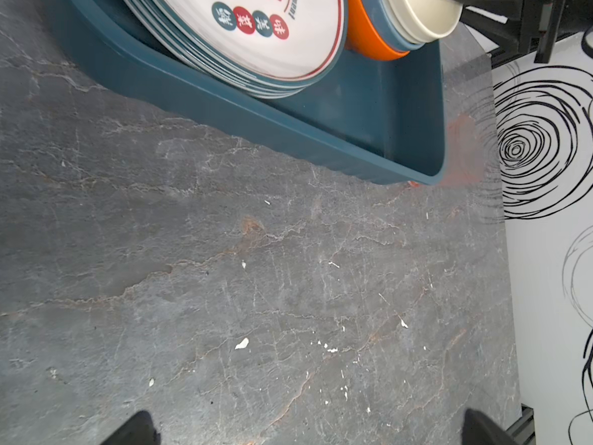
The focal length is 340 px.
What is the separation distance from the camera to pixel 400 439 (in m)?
0.36

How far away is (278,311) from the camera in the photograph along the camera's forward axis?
10.73 inches

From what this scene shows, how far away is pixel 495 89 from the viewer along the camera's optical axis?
0.80m

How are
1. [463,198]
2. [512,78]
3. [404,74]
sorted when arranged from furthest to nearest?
1. [512,78]
2. [463,198]
3. [404,74]

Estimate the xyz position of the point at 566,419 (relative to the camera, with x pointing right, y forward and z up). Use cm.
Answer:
(51.8, 61.4, -35.3)

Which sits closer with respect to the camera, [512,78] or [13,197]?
[13,197]

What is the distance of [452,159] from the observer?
0.55 metres

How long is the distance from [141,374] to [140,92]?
0.15m

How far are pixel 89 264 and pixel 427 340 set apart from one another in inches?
15.05

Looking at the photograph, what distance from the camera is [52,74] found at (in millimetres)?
193

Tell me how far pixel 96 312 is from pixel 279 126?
142 mm

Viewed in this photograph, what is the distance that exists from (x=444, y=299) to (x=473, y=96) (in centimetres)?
40.0

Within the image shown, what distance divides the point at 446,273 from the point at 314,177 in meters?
0.28

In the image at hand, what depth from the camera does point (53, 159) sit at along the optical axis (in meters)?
0.19

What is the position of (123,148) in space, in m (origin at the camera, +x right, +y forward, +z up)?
(-0.105, 0.212, 0.042)

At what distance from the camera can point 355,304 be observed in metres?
0.34

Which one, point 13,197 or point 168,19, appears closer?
point 13,197

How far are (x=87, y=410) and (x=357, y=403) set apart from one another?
0.23 meters

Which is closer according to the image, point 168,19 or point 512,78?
point 168,19

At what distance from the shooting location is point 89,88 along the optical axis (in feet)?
0.67

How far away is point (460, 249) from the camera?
1.712ft

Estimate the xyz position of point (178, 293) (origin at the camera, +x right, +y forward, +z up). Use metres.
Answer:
(-0.076, 0.222, -0.044)

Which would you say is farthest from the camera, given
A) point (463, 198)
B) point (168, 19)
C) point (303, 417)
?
point (463, 198)
